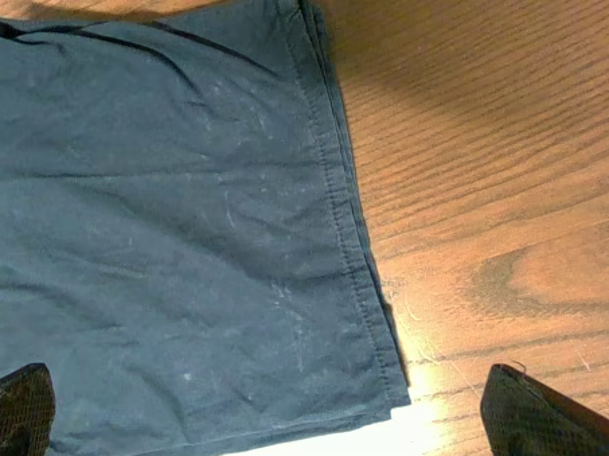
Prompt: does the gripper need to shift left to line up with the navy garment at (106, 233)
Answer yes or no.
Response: yes

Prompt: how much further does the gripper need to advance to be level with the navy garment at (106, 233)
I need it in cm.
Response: 21.1

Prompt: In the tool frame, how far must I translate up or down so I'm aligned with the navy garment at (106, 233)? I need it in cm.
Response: 5.3 down

